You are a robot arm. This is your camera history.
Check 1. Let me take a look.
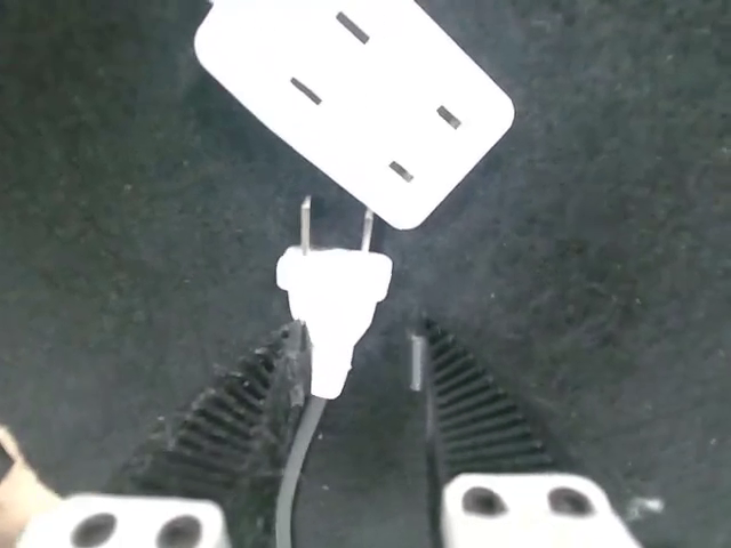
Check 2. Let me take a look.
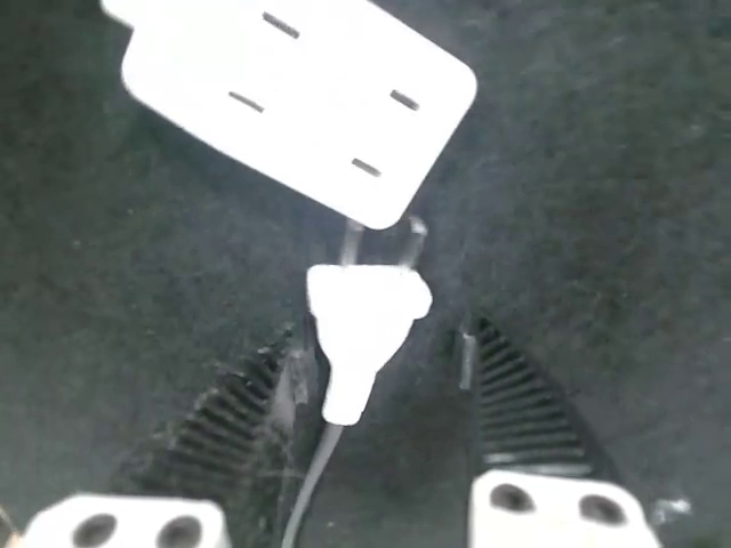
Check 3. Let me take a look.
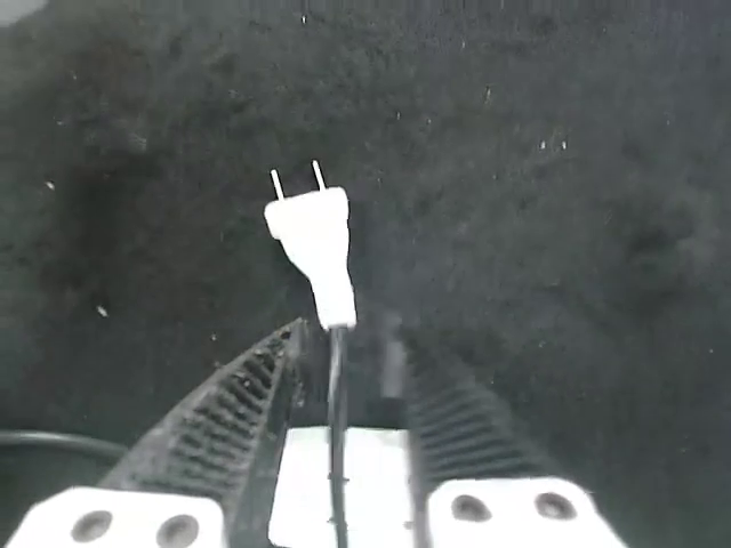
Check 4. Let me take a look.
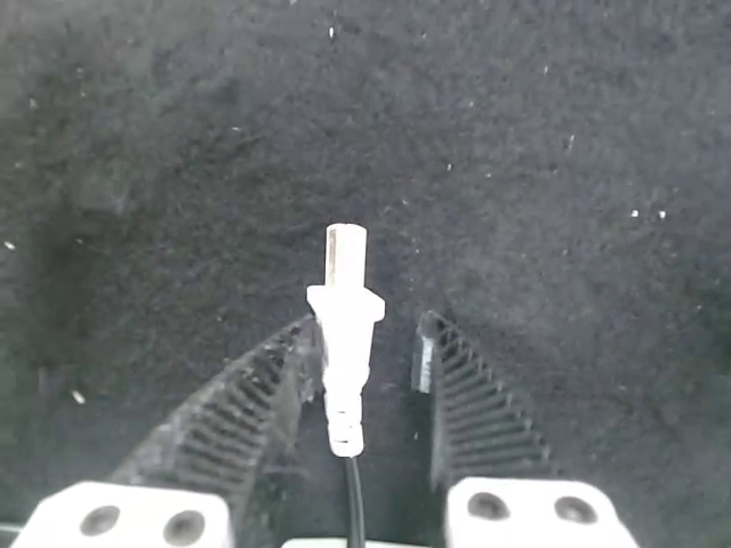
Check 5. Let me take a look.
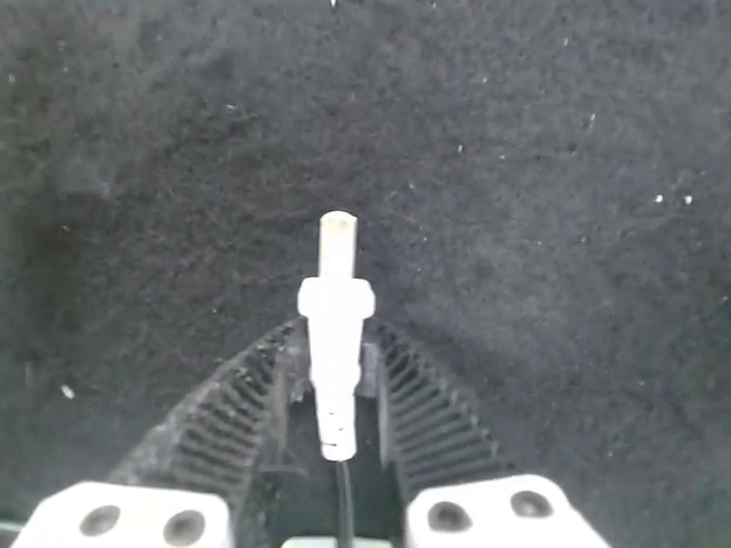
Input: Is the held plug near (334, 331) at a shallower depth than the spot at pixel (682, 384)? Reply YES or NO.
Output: YES.
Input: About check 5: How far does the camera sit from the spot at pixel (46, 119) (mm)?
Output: Approx. 112 mm.
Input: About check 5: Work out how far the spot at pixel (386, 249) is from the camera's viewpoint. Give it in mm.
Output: Approx. 119 mm.
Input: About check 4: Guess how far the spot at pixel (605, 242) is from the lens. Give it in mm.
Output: Approx. 129 mm.
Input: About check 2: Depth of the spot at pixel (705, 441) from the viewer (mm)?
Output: Approx. 141 mm.
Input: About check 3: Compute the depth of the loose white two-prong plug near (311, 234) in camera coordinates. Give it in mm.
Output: Approx. 138 mm.
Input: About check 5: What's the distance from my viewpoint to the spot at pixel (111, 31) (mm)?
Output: Approx. 109 mm.
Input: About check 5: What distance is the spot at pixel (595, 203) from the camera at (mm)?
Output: Approx. 119 mm.
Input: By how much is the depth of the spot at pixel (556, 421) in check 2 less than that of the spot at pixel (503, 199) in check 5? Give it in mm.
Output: 25 mm.
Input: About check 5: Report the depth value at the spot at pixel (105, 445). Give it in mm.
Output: Approx. 126 mm.
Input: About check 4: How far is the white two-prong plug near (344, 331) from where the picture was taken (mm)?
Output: Approx. 107 mm.
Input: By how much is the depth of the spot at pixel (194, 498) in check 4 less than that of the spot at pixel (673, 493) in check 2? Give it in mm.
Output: 79 mm.
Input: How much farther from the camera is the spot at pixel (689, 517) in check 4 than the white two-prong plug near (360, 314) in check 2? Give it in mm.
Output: 31 mm.
